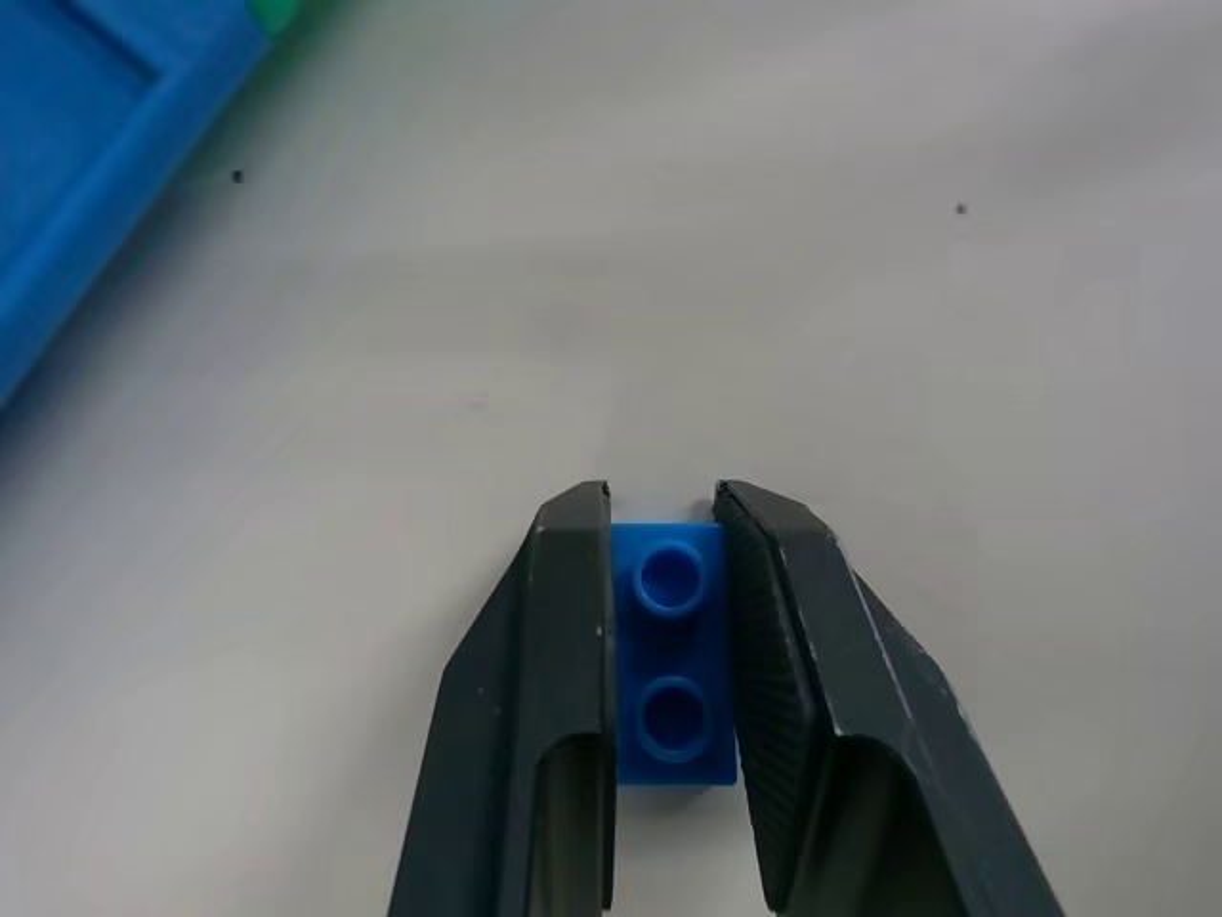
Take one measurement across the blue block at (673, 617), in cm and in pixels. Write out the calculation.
Actual span ≈ 3.0 cm
Endpoints: (671, 521), (677, 785)
Apparent span = √((677 − 671)² + (785 − 521)²) = 264 px
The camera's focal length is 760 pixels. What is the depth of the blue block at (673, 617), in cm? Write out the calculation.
Distance = focal length × actual span ÷ apparent span = 760 × 3.0 ÷ 264 = 8.6 cm
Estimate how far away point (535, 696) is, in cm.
6.2
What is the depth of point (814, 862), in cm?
6.5
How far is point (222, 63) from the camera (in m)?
0.10
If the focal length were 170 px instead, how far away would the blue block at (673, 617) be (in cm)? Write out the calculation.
Distance = focal length × actual span ÷ apparent span = 170 × 3.0 ÷ 264 = 1.9 cm
